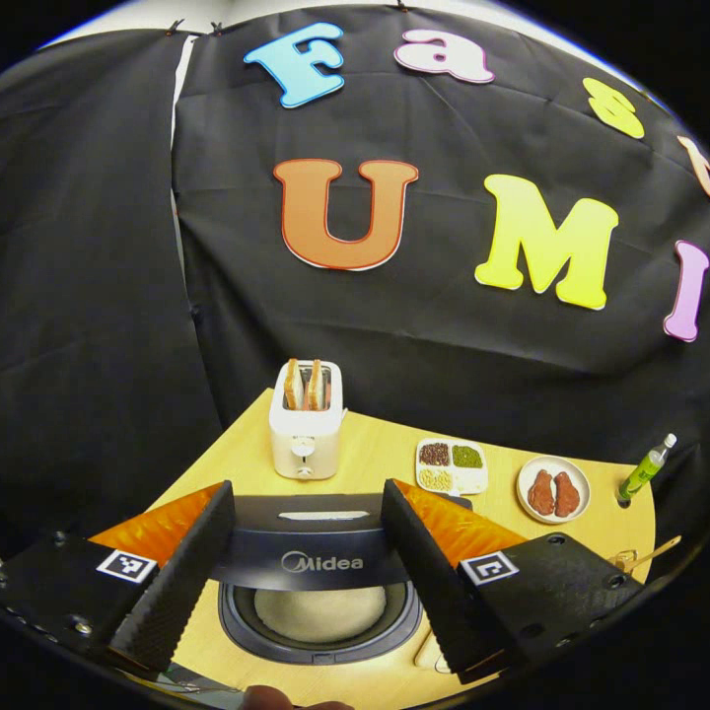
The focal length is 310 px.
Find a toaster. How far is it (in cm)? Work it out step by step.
Position in the image: (307, 418)
Endpoints: (268, 415), (341, 424)
Apparent span = √((341 − 268)² + (424 − 415)²) = 74 px
Real span ≈ 11.8 cm
Depth = focal length × real span ÷ apparent span = 310 × 11.8 ÷ 74 = 49.4 cm
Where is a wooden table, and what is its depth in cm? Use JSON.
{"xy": [383, 449], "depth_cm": 61.8}
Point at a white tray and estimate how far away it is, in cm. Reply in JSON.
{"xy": [451, 465], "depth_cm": 56.0}
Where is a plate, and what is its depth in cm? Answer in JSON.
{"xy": [553, 489], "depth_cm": 46.6}
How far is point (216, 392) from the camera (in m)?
1.00
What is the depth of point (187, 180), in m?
0.62
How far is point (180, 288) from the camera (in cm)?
75.7
